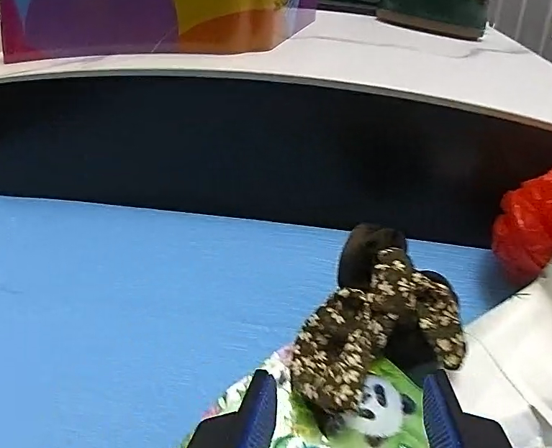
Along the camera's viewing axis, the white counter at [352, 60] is 282 mm out.
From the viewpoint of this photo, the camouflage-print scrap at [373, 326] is 170 mm away.
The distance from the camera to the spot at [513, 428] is 152 mm.
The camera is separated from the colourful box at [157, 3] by 263 mm.
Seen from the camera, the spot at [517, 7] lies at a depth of 1643 mm.
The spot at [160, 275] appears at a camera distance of 245 mm.
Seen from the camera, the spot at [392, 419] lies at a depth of 161 mm.
